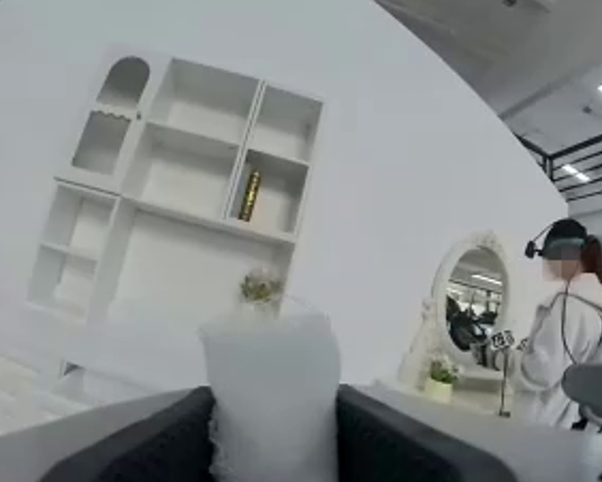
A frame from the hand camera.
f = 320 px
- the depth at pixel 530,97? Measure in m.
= 4.136
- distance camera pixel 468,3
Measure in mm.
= 3763
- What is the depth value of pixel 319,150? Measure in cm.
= 128.9
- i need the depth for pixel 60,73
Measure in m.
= 1.260
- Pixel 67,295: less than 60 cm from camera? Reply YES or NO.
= NO.
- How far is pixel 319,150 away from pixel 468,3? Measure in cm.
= 456.6
